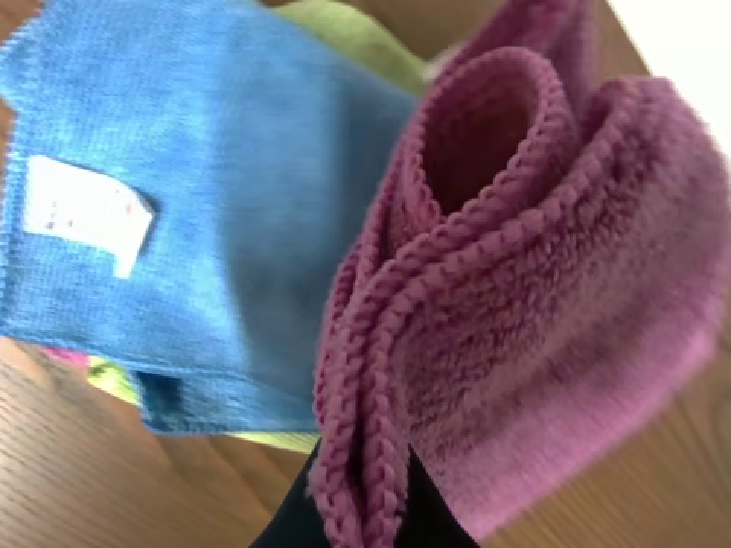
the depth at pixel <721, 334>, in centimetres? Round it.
It's roughly 37 centimetres from the lens.
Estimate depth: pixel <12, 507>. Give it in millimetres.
Maybe 191 millimetres.
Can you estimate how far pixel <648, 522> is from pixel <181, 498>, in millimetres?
It's about 321 millimetres.
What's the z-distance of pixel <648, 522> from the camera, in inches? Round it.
The depth is 14 inches.
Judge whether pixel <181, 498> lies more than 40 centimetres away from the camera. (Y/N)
N
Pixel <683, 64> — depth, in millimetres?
Approximately 317 millimetres.
